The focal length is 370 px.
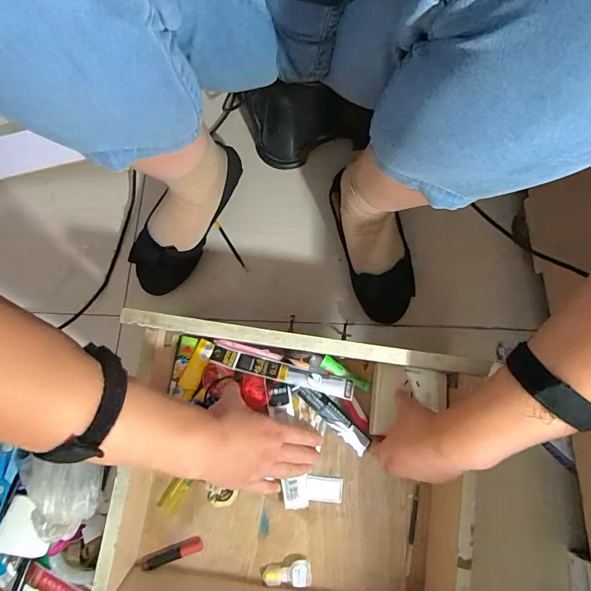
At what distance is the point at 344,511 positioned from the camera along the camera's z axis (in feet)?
1.49

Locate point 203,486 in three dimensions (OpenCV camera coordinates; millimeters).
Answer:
(-114, 236, 454)

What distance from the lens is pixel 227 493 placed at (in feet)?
1.47

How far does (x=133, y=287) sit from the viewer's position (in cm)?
53.9

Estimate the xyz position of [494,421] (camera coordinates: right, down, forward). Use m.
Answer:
(0.151, 0.096, 0.279)

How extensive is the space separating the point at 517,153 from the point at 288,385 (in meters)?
0.34

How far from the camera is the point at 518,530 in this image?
0.51 m

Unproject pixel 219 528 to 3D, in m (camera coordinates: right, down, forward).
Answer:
(-0.093, 0.283, 0.448)

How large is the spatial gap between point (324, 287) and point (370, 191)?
0.566 ft

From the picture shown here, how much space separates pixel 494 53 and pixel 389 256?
0.36m

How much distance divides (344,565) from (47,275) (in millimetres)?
547

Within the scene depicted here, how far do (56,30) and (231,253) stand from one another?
1.322 feet

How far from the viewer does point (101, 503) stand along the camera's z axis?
402 mm

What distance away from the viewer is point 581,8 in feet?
0.40

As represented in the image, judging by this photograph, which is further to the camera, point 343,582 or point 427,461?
point 343,582

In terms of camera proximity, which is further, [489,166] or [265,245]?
[265,245]

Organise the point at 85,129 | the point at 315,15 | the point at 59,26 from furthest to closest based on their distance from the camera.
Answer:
the point at 315,15, the point at 85,129, the point at 59,26

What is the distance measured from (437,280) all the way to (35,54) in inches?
20.24

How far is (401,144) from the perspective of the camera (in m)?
0.24

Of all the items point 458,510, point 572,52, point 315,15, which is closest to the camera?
point 572,52

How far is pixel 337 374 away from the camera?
17.74 inches

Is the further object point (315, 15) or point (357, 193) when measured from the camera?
point (357, 193)

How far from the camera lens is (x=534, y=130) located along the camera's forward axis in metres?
0.16
